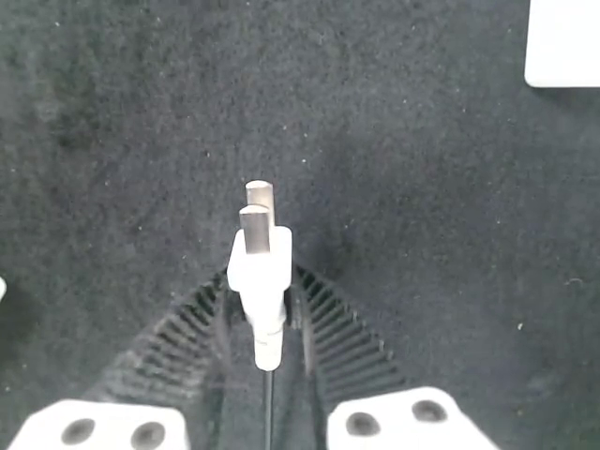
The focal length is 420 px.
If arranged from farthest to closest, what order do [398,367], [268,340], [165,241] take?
[165,241]
[268,340]
[398,367]

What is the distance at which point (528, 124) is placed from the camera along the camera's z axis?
13.4cm

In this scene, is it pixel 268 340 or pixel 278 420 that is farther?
pixel 278 420

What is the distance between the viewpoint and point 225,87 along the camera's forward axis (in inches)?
5.31

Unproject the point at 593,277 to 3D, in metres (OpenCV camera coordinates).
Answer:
(0.098, 0.019, 0.140)

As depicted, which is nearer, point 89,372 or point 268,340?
point 268,340

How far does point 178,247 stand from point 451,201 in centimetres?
9.1

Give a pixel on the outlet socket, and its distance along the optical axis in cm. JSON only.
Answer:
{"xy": [562, 42], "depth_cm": 13.0}

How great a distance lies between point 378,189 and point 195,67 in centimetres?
7.0

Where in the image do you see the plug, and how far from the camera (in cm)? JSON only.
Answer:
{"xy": [260, 267], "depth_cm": 11.3}

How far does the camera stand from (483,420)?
0.485 ft

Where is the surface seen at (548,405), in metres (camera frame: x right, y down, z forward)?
(0.087, 0.064, 0.146)

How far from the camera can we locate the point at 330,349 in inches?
3.64

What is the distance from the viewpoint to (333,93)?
5.29 inches

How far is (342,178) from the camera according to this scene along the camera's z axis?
0.453 feet

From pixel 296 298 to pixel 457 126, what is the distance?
0.075 metres

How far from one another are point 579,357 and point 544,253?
0.039m

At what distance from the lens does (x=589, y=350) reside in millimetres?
143

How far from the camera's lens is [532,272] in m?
0.140
